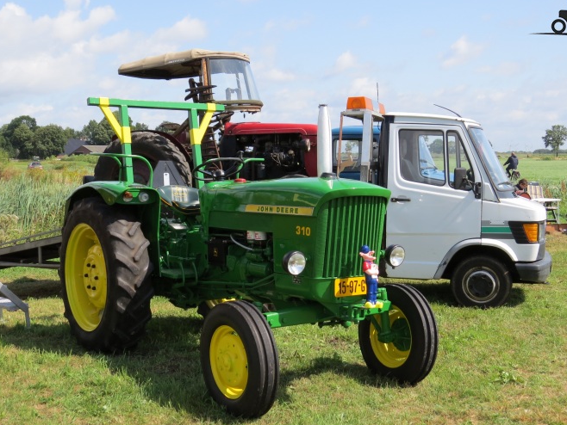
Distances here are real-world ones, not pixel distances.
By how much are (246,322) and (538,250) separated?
14.5 feet

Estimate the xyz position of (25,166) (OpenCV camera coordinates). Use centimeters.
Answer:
(-1208, -216, 3196)

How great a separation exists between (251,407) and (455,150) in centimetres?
438

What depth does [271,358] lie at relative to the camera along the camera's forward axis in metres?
3.96

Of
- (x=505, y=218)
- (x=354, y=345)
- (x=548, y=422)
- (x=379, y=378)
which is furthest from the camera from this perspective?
(x=505, y=218)

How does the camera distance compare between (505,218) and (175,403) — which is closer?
(175,403)

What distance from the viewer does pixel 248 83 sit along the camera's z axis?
10.8m

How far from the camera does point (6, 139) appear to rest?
2761 inches

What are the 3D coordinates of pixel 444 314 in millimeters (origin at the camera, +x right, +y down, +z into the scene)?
(1671, 1062, 6993)

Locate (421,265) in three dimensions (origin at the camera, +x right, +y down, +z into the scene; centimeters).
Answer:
(154, 59, 750)

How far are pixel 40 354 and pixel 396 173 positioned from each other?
4.09 metres

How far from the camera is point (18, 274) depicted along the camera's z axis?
9955 mm

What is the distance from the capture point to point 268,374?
3947 millimetres

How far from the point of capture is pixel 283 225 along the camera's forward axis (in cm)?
452

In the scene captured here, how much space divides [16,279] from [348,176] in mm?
4802

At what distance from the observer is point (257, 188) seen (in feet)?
15.6

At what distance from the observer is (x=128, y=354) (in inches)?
213

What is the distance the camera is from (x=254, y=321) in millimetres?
4074

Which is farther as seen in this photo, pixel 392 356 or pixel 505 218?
pixel 505 218

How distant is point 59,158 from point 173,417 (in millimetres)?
55102

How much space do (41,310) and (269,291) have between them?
3.39 m

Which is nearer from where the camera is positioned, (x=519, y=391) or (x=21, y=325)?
(x=519, y=391)

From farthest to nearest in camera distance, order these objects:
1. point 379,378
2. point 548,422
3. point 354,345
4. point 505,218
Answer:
point 505,218, point 354,345, point 379,378, point 548,422
